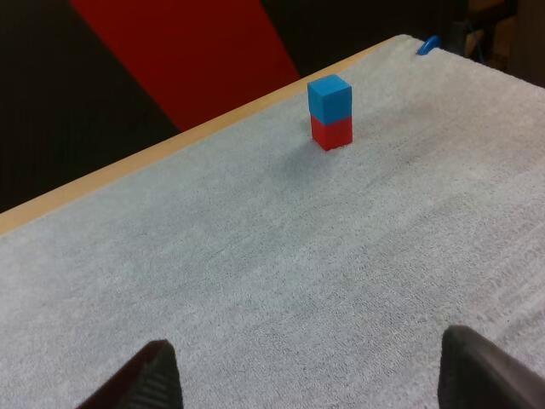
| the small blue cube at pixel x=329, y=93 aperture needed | 5.1 centimetres. |
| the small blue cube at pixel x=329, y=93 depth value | 58.3 centimetres. |
